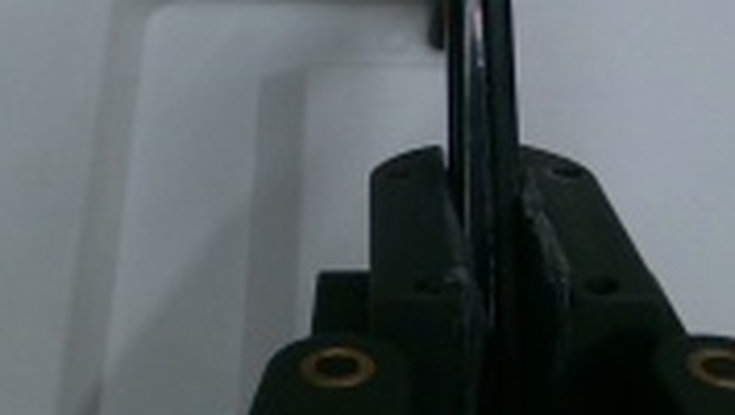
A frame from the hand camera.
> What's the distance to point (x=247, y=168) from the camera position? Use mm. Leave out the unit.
164
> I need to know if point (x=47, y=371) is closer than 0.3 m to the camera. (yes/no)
Yes
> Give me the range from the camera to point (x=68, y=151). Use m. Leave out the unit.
0.152
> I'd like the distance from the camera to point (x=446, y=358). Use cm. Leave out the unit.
7.9
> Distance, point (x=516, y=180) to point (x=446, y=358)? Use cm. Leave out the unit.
3.0
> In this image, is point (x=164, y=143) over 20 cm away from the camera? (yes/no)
No
